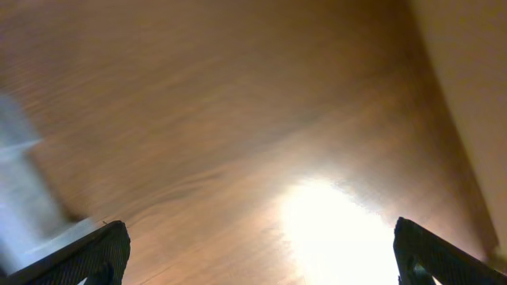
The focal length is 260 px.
In this image, is the bright glare near column 333, row 229 less than 40 cm from the tips of the fingers? True or false?
Answer: true
